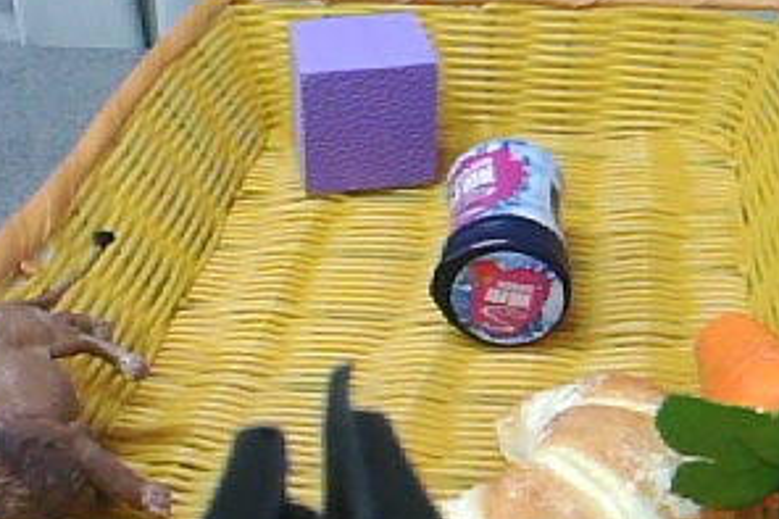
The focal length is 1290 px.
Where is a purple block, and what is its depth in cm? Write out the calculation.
Position in the image: (367, 69)
Endpoints: (364, 17), (370, 188)
Span in the image = sqrt((370 - 364)**2 + (188 - 17)**2) = 171 px
Actual span ~ 7.8 cm
Distance = focal length * actual span / span in the image = 1290 * 7.8 / 171 = 58.8 cm
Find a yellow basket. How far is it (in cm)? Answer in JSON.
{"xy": [701, 117], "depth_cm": 60.7}
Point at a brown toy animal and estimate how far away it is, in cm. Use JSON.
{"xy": [22, 459], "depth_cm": 35.6}
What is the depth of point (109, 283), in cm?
48.4
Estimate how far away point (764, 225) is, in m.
0.507
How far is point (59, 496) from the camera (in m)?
0.359
